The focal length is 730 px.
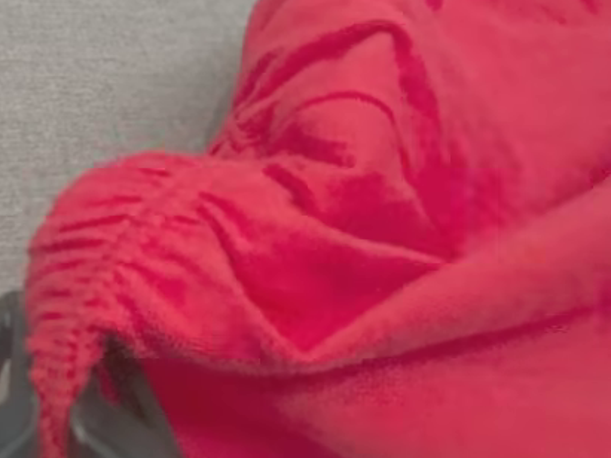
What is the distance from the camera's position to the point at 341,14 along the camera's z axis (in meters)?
0.16

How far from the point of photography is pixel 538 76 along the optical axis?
25.4cm

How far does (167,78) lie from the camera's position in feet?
0.74

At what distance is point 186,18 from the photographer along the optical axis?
252 mm

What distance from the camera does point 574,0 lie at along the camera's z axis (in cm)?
29.4

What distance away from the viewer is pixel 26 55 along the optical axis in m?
0.21
